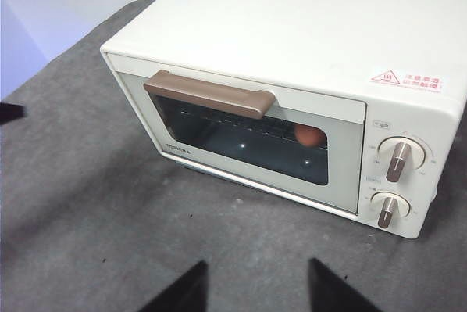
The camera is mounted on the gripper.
1. If the end effector travels 40 cm straight along where it's pointed, does it stop short of the beige handle at <247, 103>? Answer in JSON.
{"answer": false}
2. how far sideways is the egg at <309, 136> from the tool tip
Use cm. Round it. Answer in JSON. Use signs: + is right.
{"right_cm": 5}
3. Guess how far the egg at <309, 136> is from the lens. Use cm. Round it. Answer in JSON.
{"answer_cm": 36}
